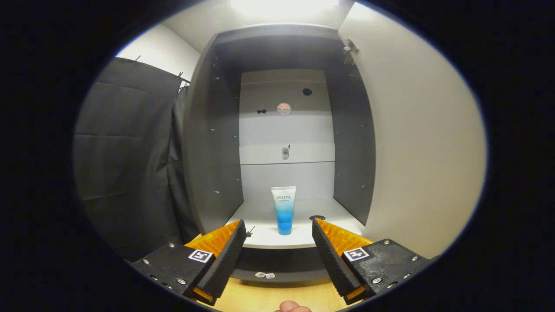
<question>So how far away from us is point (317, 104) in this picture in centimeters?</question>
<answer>50.6</answer>
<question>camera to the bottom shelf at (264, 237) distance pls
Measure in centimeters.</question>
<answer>27.2</answer>
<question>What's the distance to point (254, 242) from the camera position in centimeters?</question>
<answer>24.9</answer>
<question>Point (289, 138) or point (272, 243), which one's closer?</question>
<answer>point (272, 243)</answer>
